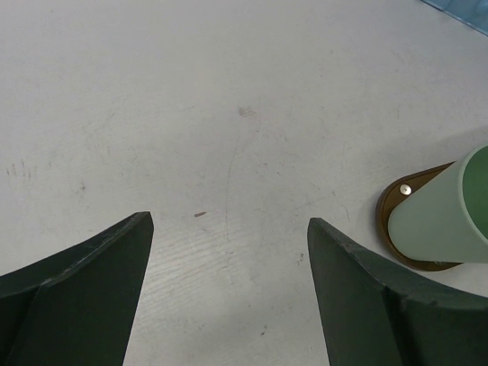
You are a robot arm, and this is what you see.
| the mint-green cup camera depth (centimeters) | 30.9 |
| left/right shift for the mint-green cup (centimeters; use signs: + is right) | +21.8 |
